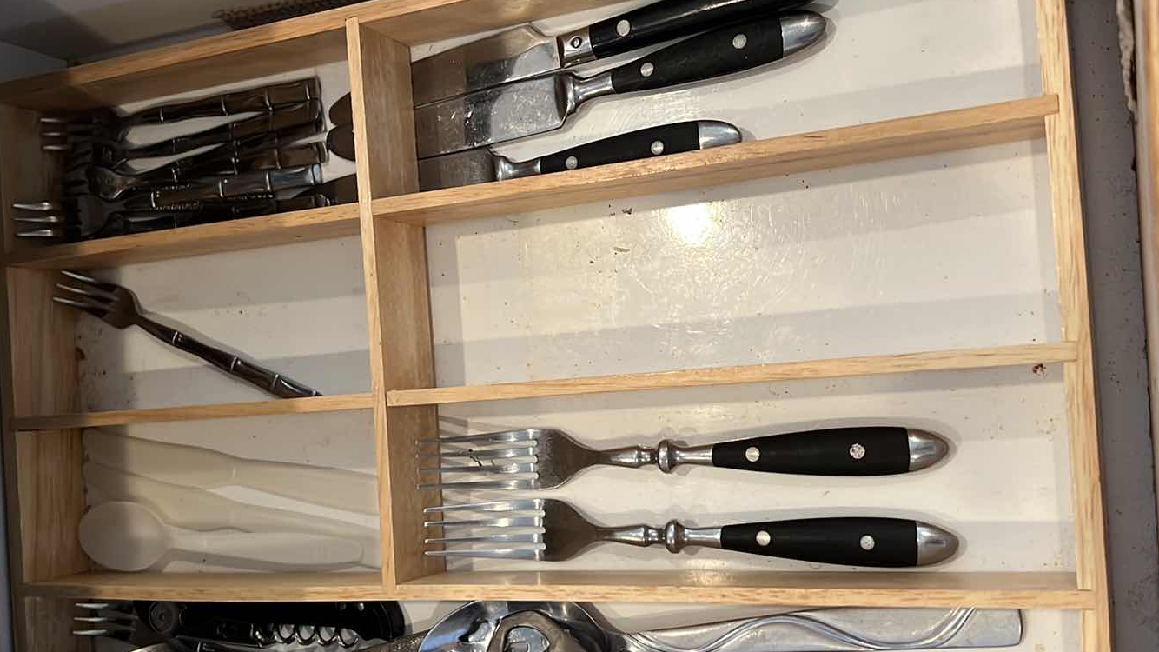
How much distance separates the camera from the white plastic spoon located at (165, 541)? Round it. about 61 cm
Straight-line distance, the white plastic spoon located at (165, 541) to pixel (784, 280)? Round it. about 29 cm
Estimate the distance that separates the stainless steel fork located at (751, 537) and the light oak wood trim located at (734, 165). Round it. about 13 cm
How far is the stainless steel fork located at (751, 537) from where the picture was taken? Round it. about 51 cm
